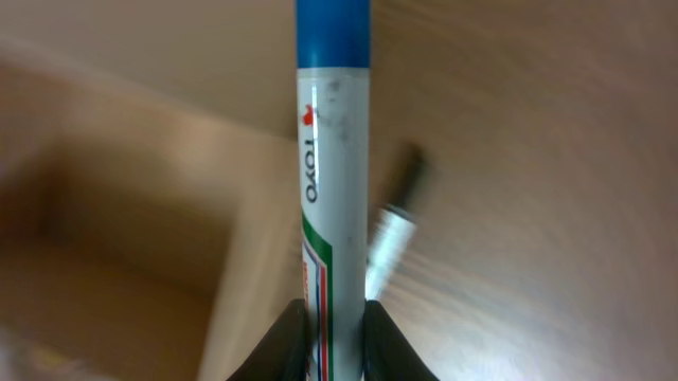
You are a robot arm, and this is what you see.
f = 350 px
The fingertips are 6 inches off the work surface.
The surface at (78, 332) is 3 inches above the work surface.
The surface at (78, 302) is 2 inches above the work surface.
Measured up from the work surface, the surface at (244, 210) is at 0 inches.
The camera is 9 inches above the work surface.
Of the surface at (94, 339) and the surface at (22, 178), the surface at (94, 339) is higher.
